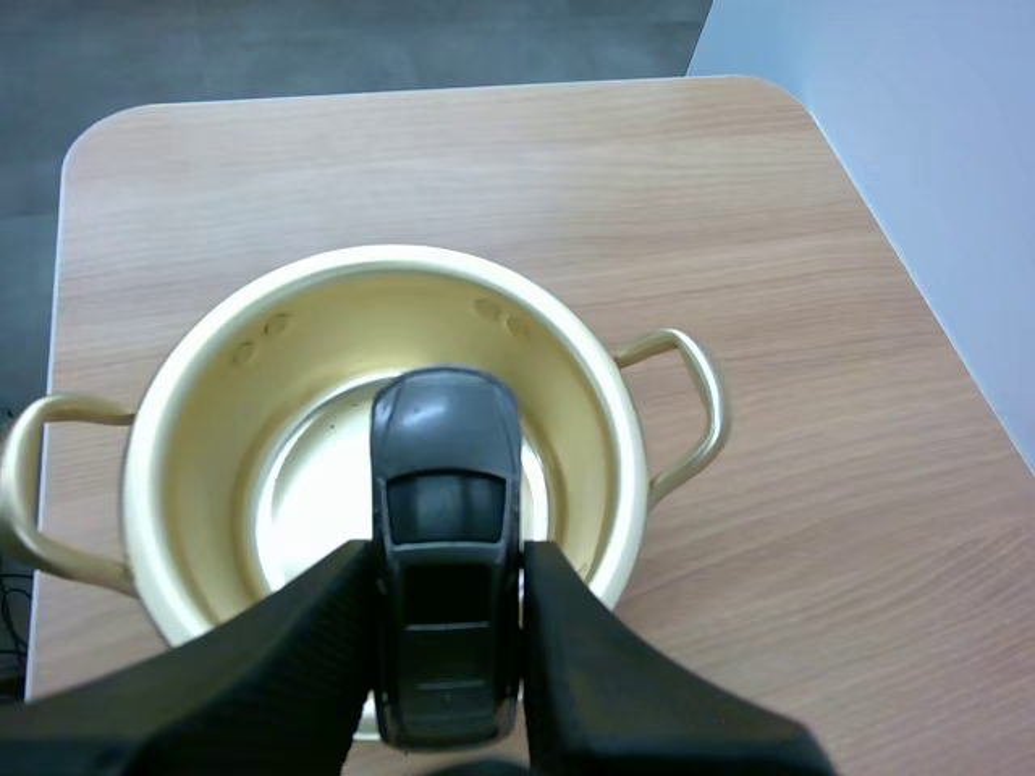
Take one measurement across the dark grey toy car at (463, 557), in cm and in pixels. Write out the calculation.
True size ≈ 2.3 cm
Endpoints: (380, 557), (519, 557)
Apparent size = 519 - 380 = 139 px
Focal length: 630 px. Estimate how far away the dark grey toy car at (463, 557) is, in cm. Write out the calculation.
Distance = focal length · true size / apparent size = 630 · 2.3 / 139 = 10.4 cm
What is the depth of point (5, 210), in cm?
113.4
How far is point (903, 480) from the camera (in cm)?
30.3
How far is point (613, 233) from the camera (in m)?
0.346
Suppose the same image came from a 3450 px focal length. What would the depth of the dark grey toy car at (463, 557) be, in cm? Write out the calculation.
Distance = focal length · true size / apparent size = 3450 · 2.3 / 139 = 57.1 cm
